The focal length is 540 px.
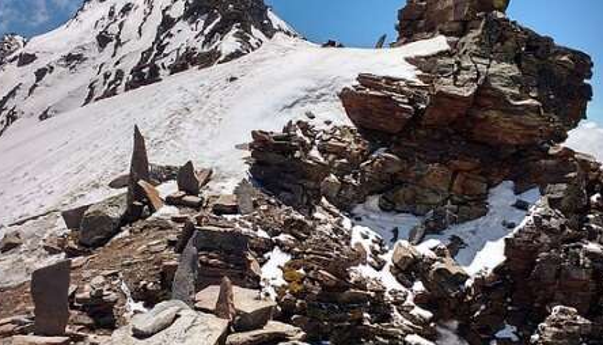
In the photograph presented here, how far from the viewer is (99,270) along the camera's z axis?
49.0ft

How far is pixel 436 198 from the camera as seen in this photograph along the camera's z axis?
24805 mm

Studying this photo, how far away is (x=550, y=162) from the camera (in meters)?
25.3

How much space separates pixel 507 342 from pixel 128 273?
14.5m

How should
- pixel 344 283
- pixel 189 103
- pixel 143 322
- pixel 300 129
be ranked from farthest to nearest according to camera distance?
pixel 189 103 → pixel 300 129 → pixel 344 283 → pixel 143 322

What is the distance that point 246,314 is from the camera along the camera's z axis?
10197mm

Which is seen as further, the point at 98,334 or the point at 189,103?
the point at 189,103

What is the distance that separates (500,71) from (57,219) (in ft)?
69.6

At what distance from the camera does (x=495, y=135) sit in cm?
2596

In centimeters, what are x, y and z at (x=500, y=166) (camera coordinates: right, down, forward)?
(898, -23, 2583)

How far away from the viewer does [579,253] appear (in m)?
21.8

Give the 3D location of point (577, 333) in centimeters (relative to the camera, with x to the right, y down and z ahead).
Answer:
(963, 569, 1984)

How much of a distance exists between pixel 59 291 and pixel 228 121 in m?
16.6

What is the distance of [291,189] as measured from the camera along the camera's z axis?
20810mm

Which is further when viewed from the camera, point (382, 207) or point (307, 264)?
point (382, 207)

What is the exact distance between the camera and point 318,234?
19288 mm

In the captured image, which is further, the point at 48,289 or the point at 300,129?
the point at 300,129

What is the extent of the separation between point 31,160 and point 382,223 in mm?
20985

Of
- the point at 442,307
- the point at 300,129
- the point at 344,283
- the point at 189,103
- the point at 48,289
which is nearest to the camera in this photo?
the point at 48,289

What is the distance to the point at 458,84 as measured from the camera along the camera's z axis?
86.0 ft

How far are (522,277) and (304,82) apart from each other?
13999 mm

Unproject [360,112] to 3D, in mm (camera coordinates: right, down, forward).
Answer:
(2728, -2832, 26187)

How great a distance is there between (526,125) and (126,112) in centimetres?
2254
